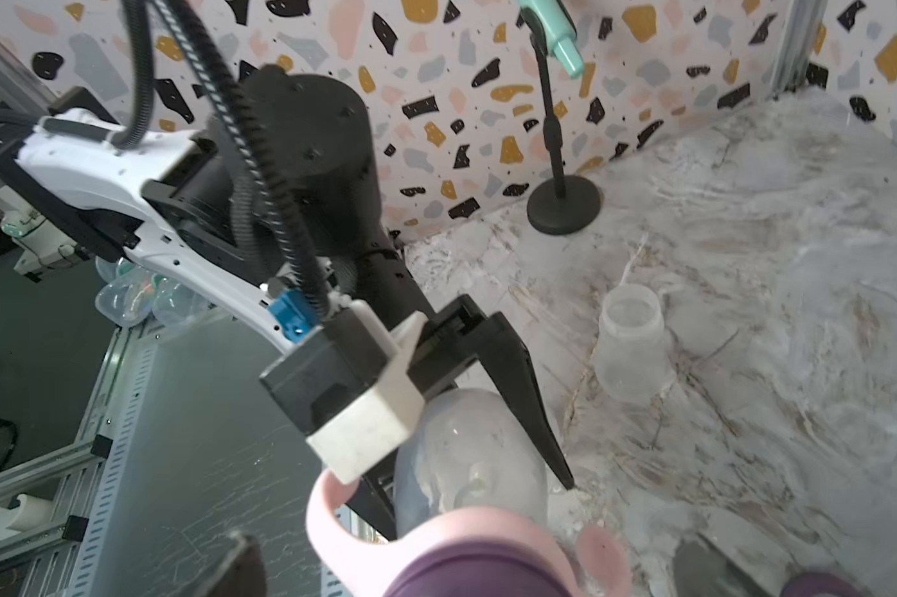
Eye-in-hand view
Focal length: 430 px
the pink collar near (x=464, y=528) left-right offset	0.1 inches to the left
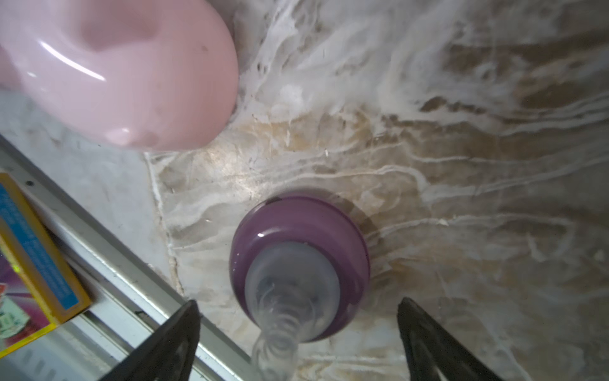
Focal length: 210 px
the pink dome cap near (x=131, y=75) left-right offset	1.9 inches to the left
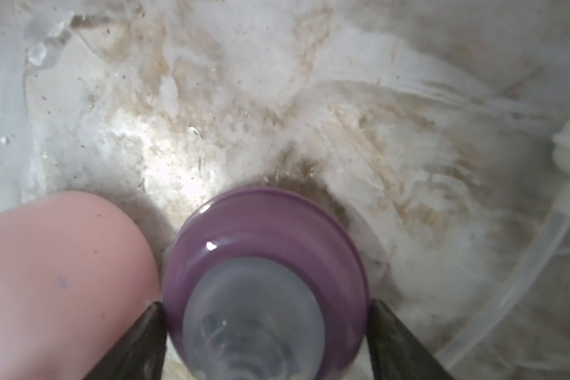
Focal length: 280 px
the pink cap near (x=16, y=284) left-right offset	2.6 inches to the left
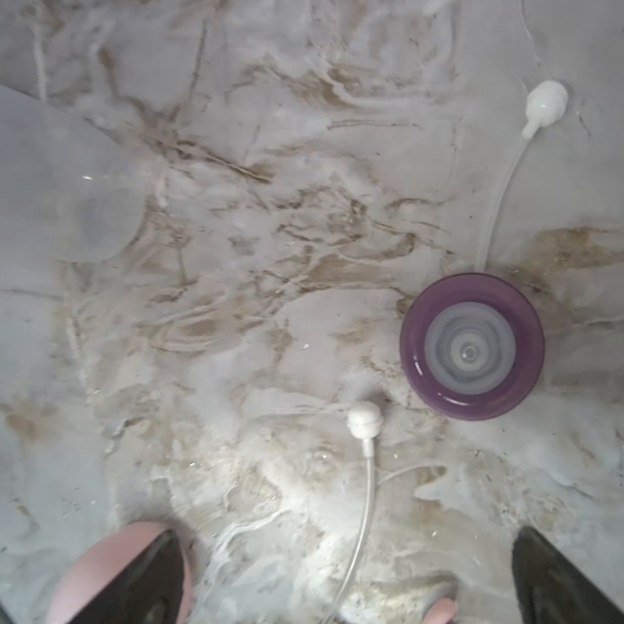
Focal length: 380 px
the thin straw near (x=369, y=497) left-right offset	0.4 inches to the right
